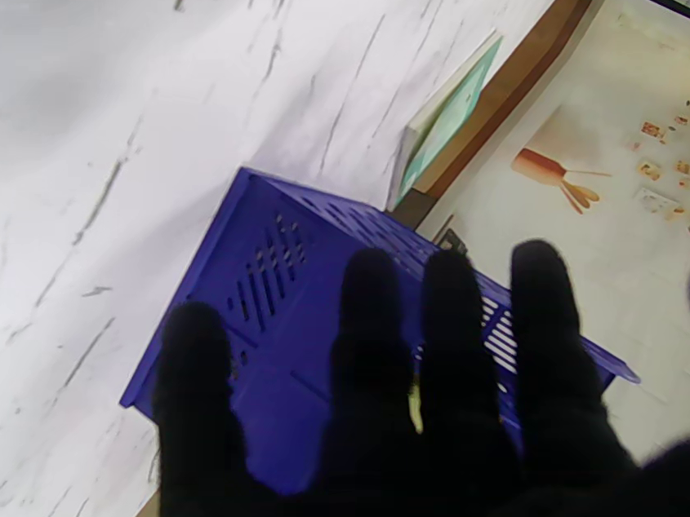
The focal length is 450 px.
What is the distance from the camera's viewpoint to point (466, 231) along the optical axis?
25.40 inches

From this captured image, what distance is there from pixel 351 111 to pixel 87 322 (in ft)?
0.753

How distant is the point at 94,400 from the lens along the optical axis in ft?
0.882

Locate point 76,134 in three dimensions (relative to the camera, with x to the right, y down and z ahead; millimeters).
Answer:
(-90, -42, 162)

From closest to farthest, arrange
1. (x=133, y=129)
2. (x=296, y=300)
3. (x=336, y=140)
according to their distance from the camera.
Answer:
(x=133, y=129), (x=296, y=300), (x=336, y=140)

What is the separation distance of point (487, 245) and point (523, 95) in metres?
0.274

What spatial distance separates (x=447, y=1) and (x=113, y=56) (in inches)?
12.90

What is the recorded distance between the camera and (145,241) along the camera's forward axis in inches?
8.94

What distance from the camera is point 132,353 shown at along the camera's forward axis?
10.87 inches

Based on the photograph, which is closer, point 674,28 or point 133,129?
point 133,129

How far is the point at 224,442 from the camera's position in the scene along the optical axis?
0.103 m

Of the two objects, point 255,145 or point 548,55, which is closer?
point 255,145

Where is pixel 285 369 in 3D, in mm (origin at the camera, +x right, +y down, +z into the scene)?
(-31, 60, 244)

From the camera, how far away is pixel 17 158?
0.491ft

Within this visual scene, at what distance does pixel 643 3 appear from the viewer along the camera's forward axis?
71.5cm

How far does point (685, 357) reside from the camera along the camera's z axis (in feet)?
1.833

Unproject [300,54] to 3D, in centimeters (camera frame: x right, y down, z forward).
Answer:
(-2.3, -11.0, 24.6)

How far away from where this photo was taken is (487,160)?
679 millimetres

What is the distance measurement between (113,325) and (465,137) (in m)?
0.596

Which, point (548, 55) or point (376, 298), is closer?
point (376, 298)

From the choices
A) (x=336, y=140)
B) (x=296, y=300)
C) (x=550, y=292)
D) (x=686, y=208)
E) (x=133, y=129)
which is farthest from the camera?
(x=686, y=208)

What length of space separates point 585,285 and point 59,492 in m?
0.615

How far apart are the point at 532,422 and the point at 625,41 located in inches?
33.98
